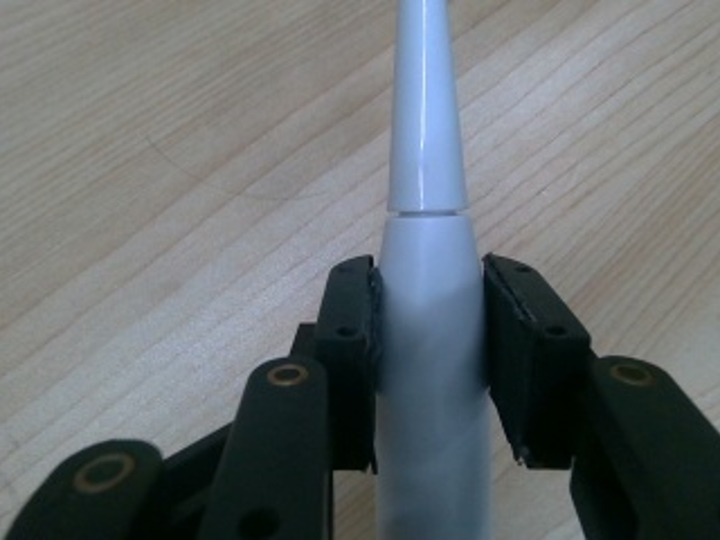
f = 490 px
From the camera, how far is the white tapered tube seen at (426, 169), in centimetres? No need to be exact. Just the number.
9
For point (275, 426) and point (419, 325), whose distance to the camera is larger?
point (419, 325)
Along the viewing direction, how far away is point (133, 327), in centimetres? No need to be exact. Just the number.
14
